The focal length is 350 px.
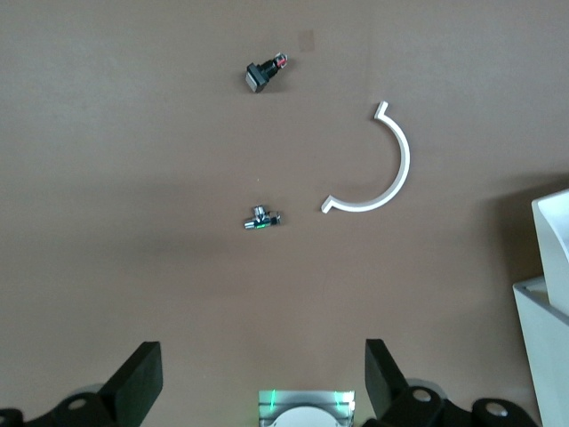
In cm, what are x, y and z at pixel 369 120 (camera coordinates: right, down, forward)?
(12.9, -15.2, 54.0)

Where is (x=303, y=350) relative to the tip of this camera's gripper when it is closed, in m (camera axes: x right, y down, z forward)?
(0.042, 0.194, 0.496)

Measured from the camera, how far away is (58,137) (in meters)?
0.554

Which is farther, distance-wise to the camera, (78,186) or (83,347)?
(83,347)

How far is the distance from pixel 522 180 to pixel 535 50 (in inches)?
7.71

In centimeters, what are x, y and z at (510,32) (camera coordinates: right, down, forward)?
(32.9, -27.2, 50.3)

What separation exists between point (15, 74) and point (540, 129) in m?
0.824

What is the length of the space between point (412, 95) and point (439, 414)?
519mm

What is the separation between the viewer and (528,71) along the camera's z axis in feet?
1.696

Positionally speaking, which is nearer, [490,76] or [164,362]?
[490,76]

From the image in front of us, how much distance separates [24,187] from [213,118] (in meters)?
0.347

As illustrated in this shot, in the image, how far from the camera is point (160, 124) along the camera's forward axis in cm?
54.7

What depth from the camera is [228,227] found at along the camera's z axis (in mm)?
593

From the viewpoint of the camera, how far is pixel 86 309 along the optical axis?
25.27 inches

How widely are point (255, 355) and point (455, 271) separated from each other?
0.403 m

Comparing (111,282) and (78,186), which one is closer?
(78,186)

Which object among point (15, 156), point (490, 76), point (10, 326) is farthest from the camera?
point (10, 326)

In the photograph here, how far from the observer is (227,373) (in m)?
0.678

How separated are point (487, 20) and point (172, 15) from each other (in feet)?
1.517

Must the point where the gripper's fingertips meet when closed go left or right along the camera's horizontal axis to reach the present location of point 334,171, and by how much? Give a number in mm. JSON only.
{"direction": "right", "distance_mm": 88}

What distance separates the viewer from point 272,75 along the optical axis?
50.4 cm

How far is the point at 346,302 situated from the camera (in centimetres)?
63.0

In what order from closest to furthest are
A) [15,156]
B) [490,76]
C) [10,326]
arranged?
[490,76], [15,156], [10,326]

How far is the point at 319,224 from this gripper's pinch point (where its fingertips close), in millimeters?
432

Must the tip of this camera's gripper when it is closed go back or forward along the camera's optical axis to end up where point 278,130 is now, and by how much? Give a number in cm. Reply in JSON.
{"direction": "forward", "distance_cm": 38.2}

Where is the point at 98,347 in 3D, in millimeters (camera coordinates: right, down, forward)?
(-368, 253, 665)

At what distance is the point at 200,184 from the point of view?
57.3 cm
